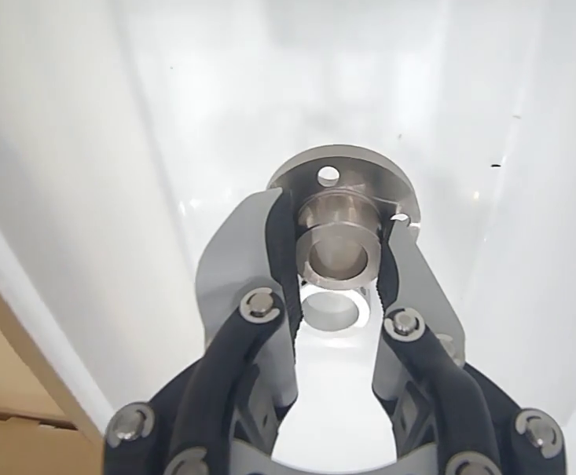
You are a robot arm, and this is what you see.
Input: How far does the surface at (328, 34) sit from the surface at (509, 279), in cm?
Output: The distance is about 17.0 centimetres.
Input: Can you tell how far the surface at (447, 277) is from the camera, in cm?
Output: Roughly 21.7 centimetres.
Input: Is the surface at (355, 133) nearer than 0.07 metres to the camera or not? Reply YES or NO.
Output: NO
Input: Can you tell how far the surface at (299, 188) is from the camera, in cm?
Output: It's about 12.3 centimetres away.
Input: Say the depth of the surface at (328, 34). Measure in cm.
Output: I'd estimate 15.5 centimetres.
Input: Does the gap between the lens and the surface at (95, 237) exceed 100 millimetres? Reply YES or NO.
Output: YES
